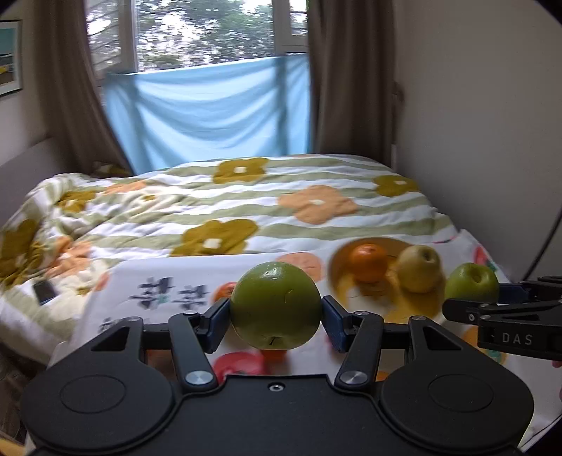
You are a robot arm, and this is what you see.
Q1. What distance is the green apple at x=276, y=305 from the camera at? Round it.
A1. 13 cm

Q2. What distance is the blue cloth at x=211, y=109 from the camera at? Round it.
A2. 142 cm

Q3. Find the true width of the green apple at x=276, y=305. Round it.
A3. 5 cm

